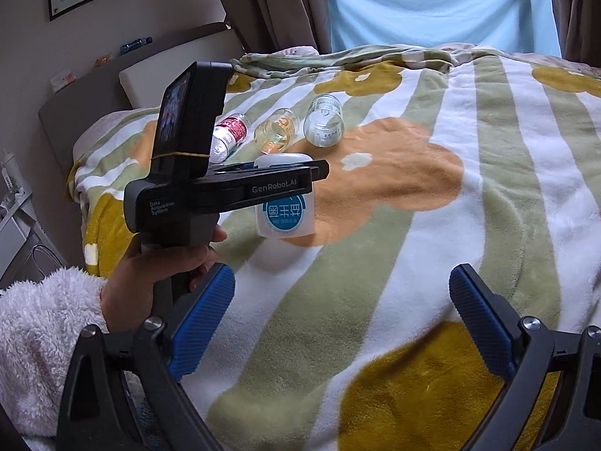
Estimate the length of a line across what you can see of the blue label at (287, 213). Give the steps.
Real span ≈ 3.3 cm
Edge pixels: (267, 218), (304, 210)
Span in the image = √((304 − 267)² + (218 − 210)²) = 38 px
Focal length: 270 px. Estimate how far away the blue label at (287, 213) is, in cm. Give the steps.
Distance from the camera = focal length × real span / span in the image = 270 × 3.3 / 38 = 23.4 cm
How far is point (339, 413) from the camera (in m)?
0.123
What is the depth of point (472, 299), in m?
0.090
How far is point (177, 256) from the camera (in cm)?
14.8
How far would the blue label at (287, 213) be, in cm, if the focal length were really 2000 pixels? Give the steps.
Distance from the camera = focal length × real span / span in the image = 2000 × 3.3 / 38 = 173.7 cm
